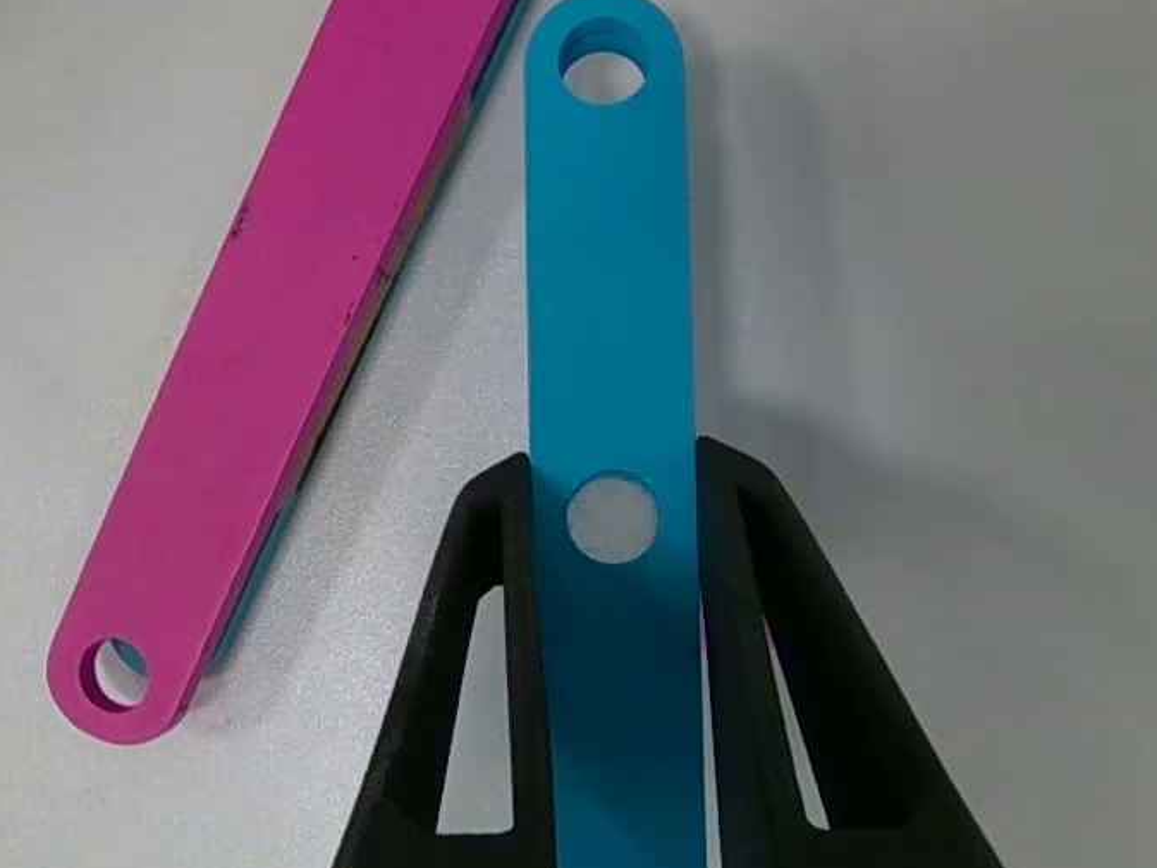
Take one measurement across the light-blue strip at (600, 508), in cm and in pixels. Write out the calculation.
Physical span ≈ 1.8 cm
Endpoints: (532, 512), (696, 504)
Span in the image = √((696 − 532)² + (512 − 504)²) = 164 px
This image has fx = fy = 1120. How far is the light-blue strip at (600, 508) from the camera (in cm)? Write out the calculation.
Depth = focal length × physical span / span in the image = 1120 × 1.8 / 164 = 12.3 cm
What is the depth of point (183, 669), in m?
0.144
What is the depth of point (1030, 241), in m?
0.137
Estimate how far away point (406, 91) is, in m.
0.135
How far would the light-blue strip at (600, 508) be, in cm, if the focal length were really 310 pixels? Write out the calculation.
Depth = focal length × physical span / span in the image = 310 × 1.8 / 164 = 3.4 cm
